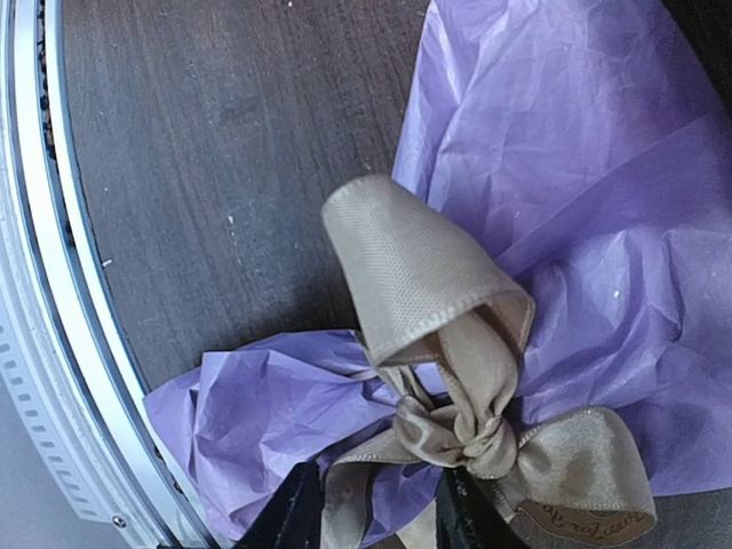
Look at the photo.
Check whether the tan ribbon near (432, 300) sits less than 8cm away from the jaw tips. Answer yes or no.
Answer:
Yes
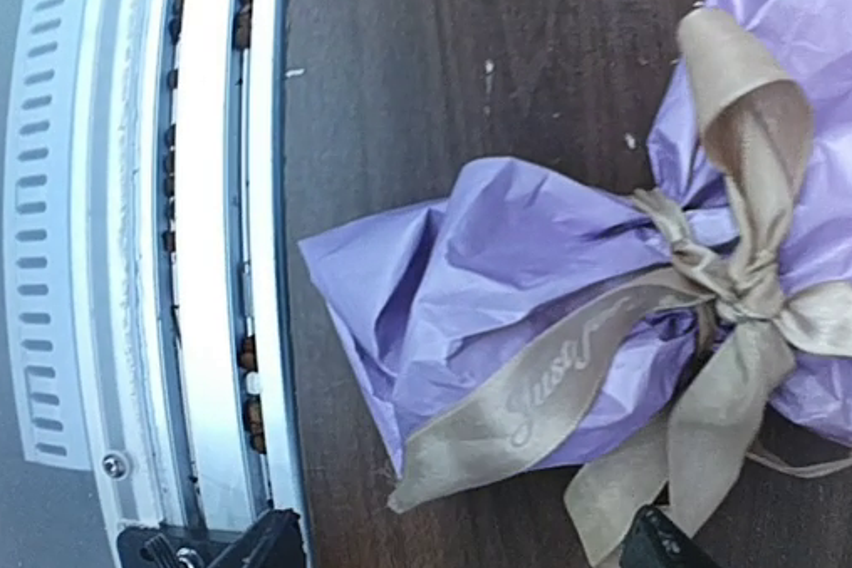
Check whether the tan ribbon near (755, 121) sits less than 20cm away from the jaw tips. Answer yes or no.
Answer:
Yes
